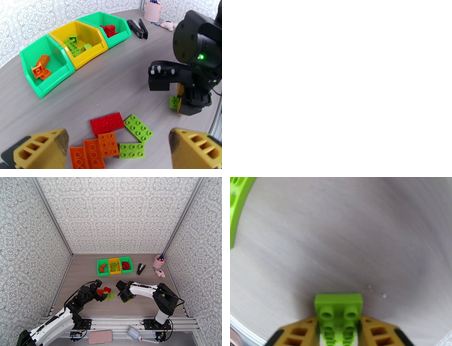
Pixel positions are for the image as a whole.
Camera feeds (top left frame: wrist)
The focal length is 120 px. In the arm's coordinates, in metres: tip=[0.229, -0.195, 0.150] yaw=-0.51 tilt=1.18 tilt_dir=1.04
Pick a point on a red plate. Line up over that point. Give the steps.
Red plate: pixel (106, 123)
Going straight down, the gripper lands at: (113, 150)
Offset right in the image ≈ -0.014 m
Offset up in the image ≈ 0.054 m
Image right, in the arm's axes = (cos(yaw), sin(yaw)) = (cos(-0.51), sin(-0.51)) = (0.873, -0.488)
Image up, in the arm's axes = (-sin(yaw), cos(yaw)) = (0.488, 0.873)
Move = offset right * image right + offset up * image up = -0.014 * (0.873, -0.488) + 0.054 * (0.488, 0.873) = (0.014, 0.054) m
New position = tip + move = (0.229, -0.195) + (0.014, 0.054) = (0.243, -0.141) m
Length of the move = sqrt(0.014^2 + 0.054^2) = 0.056 m
Lined up before the move (within 0.02 m)? 0.056 >= 0.02, so no
